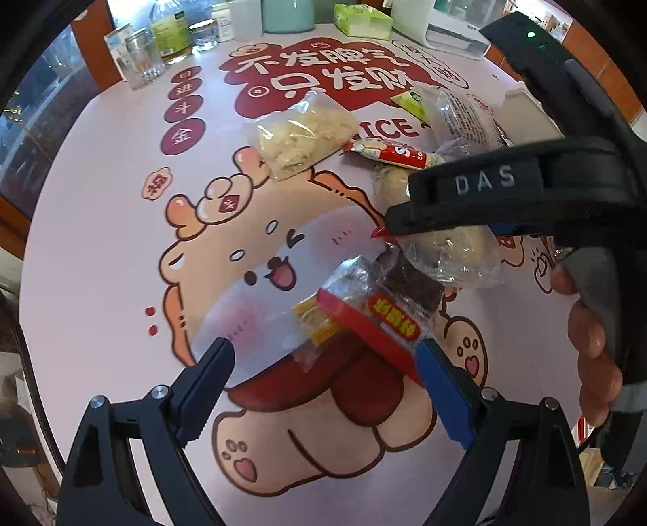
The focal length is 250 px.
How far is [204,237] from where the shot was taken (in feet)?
0.562

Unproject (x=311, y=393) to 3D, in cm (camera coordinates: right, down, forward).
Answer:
(-0.6, 7.4, 14.2)

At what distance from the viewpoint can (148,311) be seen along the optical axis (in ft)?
0.495

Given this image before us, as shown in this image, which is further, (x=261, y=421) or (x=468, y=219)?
(x=261, y=421)

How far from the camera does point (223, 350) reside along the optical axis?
101 millimetres

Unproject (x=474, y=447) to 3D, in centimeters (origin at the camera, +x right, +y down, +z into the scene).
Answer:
(4.1, 4.7, 4.6)

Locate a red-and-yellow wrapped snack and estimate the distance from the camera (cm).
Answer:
(364, 319), 12.8 cm

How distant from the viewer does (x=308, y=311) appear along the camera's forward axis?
0.140 metres

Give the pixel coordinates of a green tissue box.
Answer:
(359, 20)

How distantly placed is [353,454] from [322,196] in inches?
7.39

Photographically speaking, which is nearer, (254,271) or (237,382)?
(237,382)

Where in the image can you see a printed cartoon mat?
(121, 242)

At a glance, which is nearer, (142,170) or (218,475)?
(218,475)

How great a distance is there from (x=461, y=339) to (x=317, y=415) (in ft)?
0.376

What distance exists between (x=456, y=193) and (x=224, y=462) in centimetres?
19.5

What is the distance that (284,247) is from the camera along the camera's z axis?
0.172 m

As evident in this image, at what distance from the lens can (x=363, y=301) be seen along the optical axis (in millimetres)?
132

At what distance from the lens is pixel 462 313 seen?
0.536 ft

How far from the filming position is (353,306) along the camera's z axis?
132 millimetres
